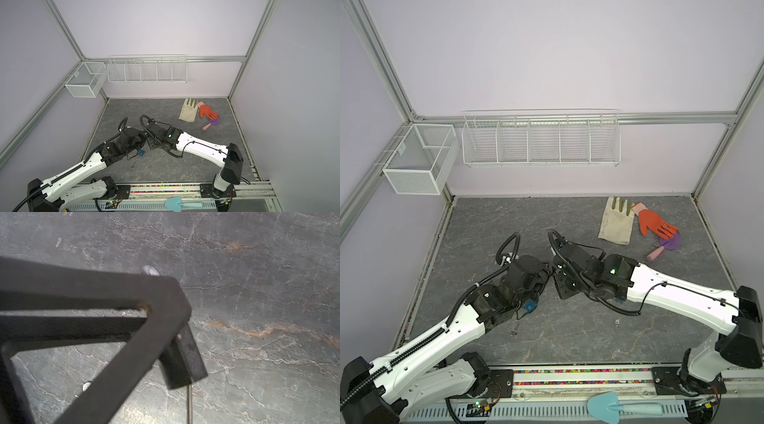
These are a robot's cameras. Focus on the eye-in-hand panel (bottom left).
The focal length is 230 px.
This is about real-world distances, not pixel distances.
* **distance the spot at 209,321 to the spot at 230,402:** 9.7 cm
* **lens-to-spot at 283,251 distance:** 28.2 cm
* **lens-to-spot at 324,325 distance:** 25.5 cm
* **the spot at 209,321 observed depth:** 29.3 cm
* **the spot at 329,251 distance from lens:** 26.7 cm
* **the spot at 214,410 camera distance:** 27.2 cm
